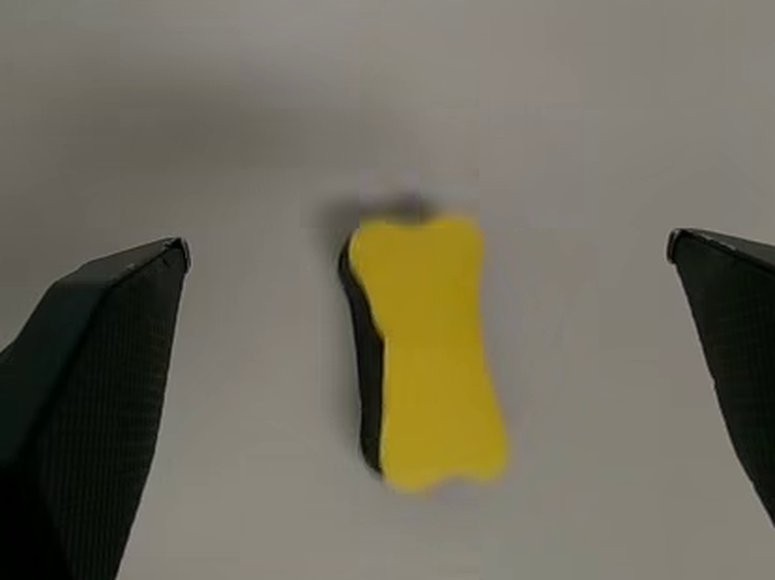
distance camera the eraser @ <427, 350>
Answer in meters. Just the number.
0.188

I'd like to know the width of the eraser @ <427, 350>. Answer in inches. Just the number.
1.3

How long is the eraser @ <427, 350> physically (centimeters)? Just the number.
6.6

